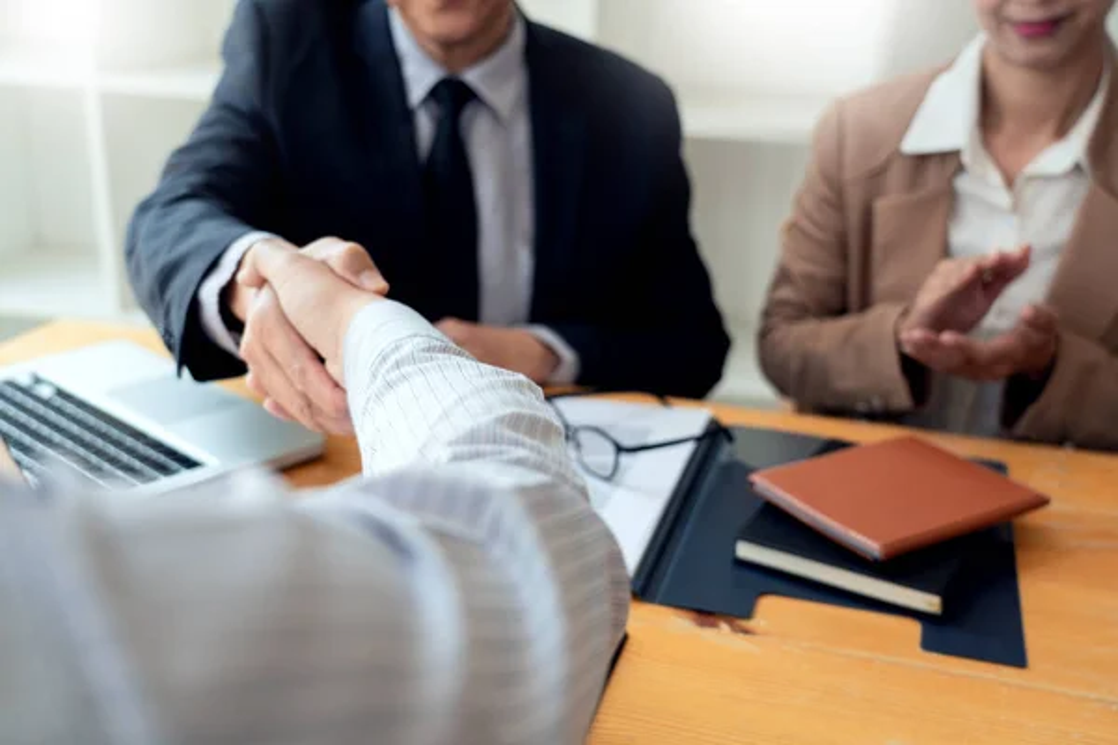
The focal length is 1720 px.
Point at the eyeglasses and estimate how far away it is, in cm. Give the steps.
Position in the image: (610, 447)
Opposite edges: (567, 440), (731, 440)
Apparent span = 731 - 567 = 164 px
Real span: about 12.2 cm
Depth = focal length * real span / apparent span = 1720 * 12.2 / 164 = 128.0 cm
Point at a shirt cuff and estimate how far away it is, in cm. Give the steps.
Position in the image: (218, 287)
Opposite edges: (213, 341), (241, 237)
Apparent span = sqrt((241 - 213)^2 + (341 - 237)^2) = 108 px
Real span: about 7.7 cm
Depth = focal length * real span / apparent span = 1720 * 7.7 / 108 = 122.6 cm
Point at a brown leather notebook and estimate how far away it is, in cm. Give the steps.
Position in the image: (895, 494)
Opposite edges: (753, 487), (1048, 501)
Apparent span = sqrt((1048 - 753)^2 + (501 - 487)^2) = 295 px
Real span: about 20.0 cm
Depth = focal length * real span / apparent span = 1720 * 20.0 / 295 = 116.6 cm
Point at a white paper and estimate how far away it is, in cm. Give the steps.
Position in the image: (638, 468)
Opposite edges: (634, 572), (638, 405)
Apparent span = sqrt((638 - 634)^2 + (572 - 405)^2) = 167 px
Real span: about 12.1 cm
Depth = focal length * real span / apparent span = 1720 * 12.1 / 167 = 124.6 cm
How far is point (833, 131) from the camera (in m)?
1.654
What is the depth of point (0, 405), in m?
1.286
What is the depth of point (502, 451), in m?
0.787
